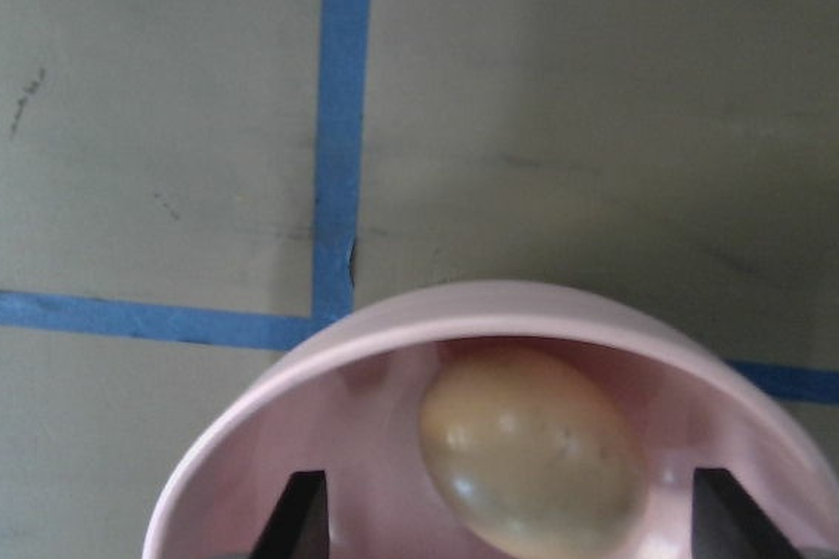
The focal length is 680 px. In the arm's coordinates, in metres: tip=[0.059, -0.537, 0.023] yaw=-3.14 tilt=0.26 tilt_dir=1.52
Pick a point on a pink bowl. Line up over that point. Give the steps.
Pink bowl: at (333, 407)
Where the gripper would land: (506, 493)
Error right in the image ≈ -0.040 m
Error up in the image ≈ 0.021 m
Image right, in the arm's axes = (cos(yaw), sin(yaw)) = (cos(-3.14), sin(-3.14)) = (-1.000, -0.002)
Image up, in the arm's axes = (-sin(yaw), cos(yaw)) = (0.002, -1.000)
Move = error right × image right + error up × image up = -0.040 × (-1.000, -0.002) + 0.021 × (0.002, -1.000) = (0.040, -0.021) m
New position = tip + move = (0.059, -0.537) + (0.040, -0.021) = (0.099, -0.558) m
Distance to move = √(0.040² + (-0.021)²) = 0.045 m
Lined up before moving (within 0.02 m)? 0.045 ≥ 0.02, so no
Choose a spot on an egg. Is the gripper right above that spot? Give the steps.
Egg: at (533, 456)
Where the gripper would land: (506, 493)
Error right in the image ≈ 0.004 m
Error up in the image ≈ 0.017 m
Image right, in the arm's axes = (cos(yaw), sin(yaw)) = (cos(-3.14), sin(-3.14)) = (-1.000, -0.002)
Image up, in the arm's axes = (-sin(yaw), cos(yaw)) = (0.002, -1.000)
Move = error right × image right + error up × image up = 0.004 × (-1.000, -0.002) + 0.017 × (0.002, -1.000) = (-0.004, -0.017) m
New position = tip + move = (0.059, -0.537) + (-0.004, -0.017) = (0.055, -0.554) m
Distance to move = √((-0.004)² + (-0.017)²) = 0.017 m
Lined up (within 0.02 m)? 0.017 < 0.02, so yes
